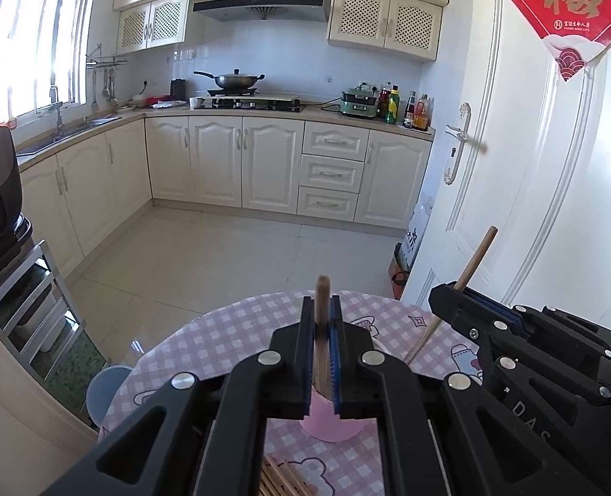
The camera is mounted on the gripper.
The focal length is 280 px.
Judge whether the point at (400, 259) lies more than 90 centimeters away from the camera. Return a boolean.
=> True
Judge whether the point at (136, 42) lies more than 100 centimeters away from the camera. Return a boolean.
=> True
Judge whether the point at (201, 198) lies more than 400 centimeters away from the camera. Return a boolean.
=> False
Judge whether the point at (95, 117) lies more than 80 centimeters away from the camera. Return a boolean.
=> True
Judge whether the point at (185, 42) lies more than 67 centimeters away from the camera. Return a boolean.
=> True
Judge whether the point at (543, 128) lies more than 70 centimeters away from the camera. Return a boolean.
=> False
